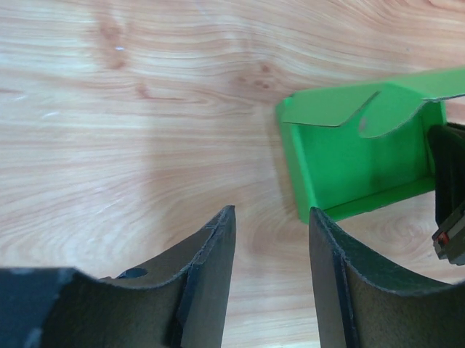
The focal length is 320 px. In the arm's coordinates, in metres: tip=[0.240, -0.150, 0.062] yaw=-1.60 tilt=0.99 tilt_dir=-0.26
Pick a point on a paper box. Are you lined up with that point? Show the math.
Paper box: pixel (357, 163)
Where the gripper would land if lowered vertically: (242, 208)
Offset right in the image ~ 0.085 m
Offset up in the image ~ 0.033 m
Image right, in the arm's axes = (cos(yaw), sin(yaw)) = (cos(-1.60), sin(-1.60)) = (-0.029, -1.000)
Image up, in the arm's axes = (-sin(yaw), cos(yaw)) = (1.000, -0.029)
Move = offset right * image right + offset up * image up = 0.085 * (-0.029, -1.000) + 0.033 * (1.000, -0.029) = (0.031, -0.086) m
Goal = tip + move = (0.240, -0.150) + (0.031, -0.086) = (0.271, -0.236) m
Length of the move = sqrt(0.031**2 + (-0.086)**2) = 0.091 m
Lined up (within 0.02 m)? 0.091 >= 0.02, so no
